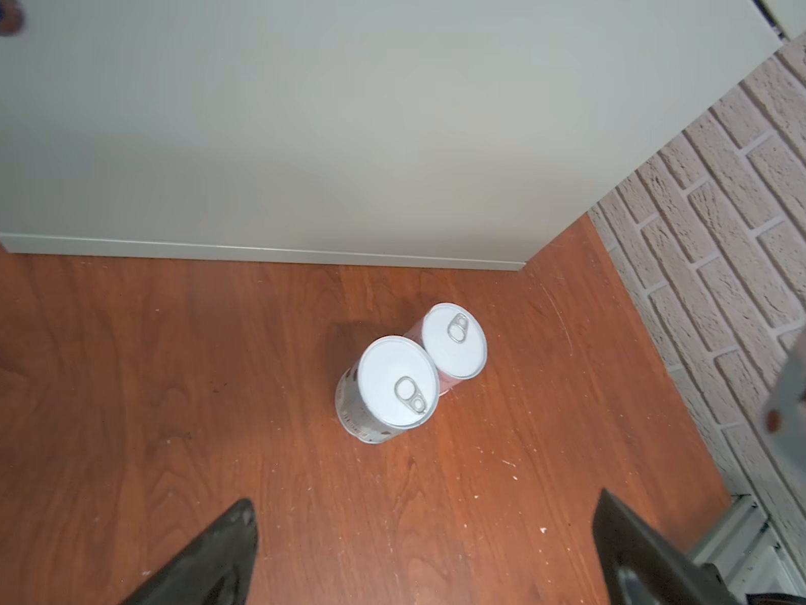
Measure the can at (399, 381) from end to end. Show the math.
Physical size ≈ 9.4 cm
Endpoints: (349, 432), (427, 353)
Apparent size = √((427 - 349)² + (432 - 353)²) = 111 px
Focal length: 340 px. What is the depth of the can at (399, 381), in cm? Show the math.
Depth = focal length × physical size / apparent size = 340 × 9.4 / 111 = 28.8 cm
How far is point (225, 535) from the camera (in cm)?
7.9
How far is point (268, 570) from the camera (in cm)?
24.5
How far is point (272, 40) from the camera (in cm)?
18.1
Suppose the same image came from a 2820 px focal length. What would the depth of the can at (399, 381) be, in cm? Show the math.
Depth = focal length × physical size / apparent size = 2820 × 9.4 / 111 = 238.8 cm
